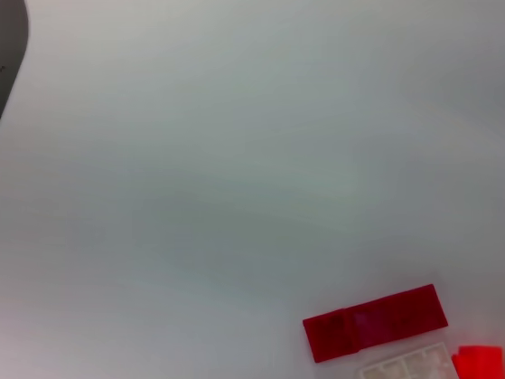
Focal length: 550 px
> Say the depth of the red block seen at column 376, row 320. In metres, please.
0.199m
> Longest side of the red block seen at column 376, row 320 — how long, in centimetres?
5.0cm
